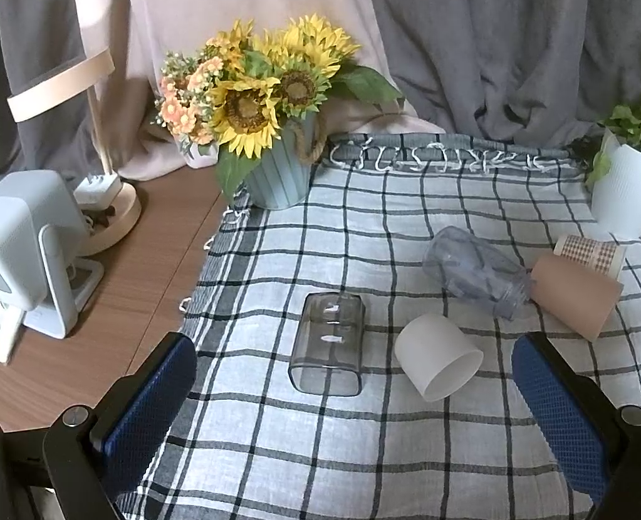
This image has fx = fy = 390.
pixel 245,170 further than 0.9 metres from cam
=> No
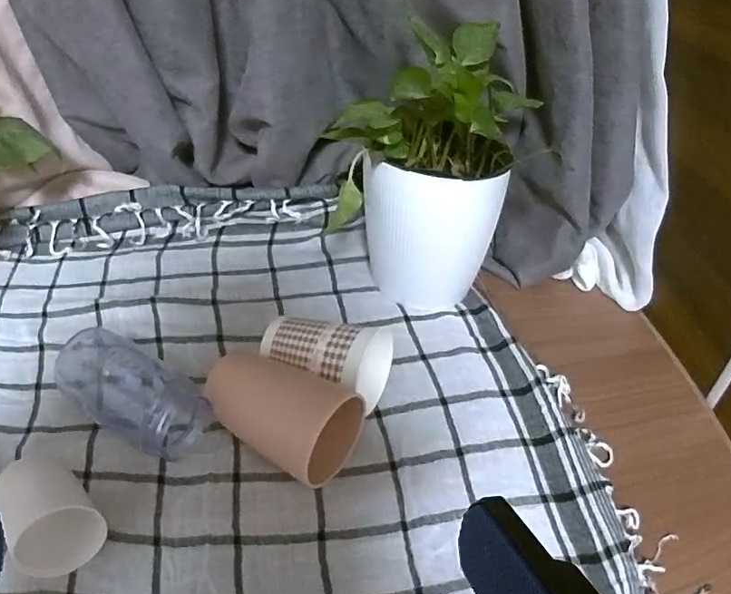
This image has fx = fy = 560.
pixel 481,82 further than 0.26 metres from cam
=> Yes
